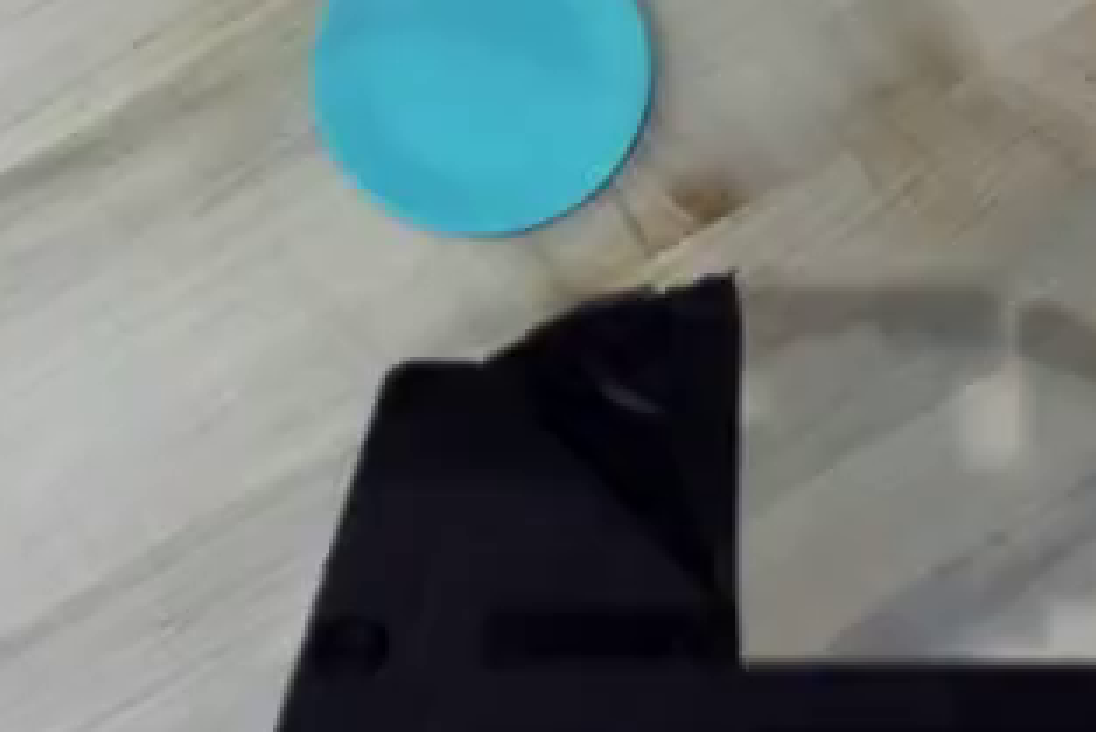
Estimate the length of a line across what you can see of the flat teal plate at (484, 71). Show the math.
Real span ≈ 11.7 cm
Opposite edges: (313, 71), (656, 71)
Span in pixels = 656 − 313 = 343 px
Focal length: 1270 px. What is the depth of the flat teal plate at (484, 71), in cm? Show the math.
Depth = focal length × real span ÷ span in pixels = 1270 × 11.7 ÷ 343 = 43.3 cm
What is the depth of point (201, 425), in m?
0.421
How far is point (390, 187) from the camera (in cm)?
42.9
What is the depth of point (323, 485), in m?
0.420
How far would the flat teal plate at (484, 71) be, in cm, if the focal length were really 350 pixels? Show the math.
Depth = focal length × real span ÷ span in pixels = 350 × 11.7 ÷ 343 = 11.9 cm
